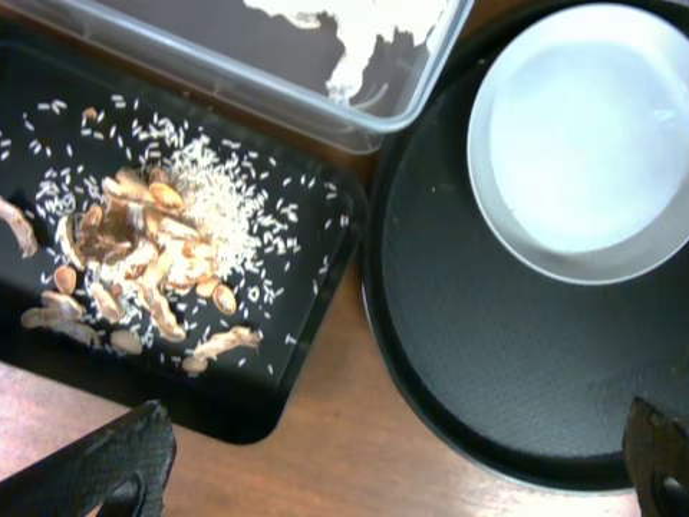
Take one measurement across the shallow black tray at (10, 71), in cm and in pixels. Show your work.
Physical span ~ 19.5 cm
Edges: (44, 376), (164, 91)
Span in the image = sqrt((164 - 44)**2 + (376 - 91)**2) = 309 px
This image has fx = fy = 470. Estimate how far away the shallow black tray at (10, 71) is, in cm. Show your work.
Depth = focal length * physical span / span in the image = 470 * 19.5 / 309 = 29.7 cm
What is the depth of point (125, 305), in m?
0.309
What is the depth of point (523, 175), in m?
0.333
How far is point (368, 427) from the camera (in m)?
0.343
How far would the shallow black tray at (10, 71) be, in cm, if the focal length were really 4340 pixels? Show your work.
Depth = focal length * physical span / span in the image = 4340 * 19.5 / 309 = 273.9 cm
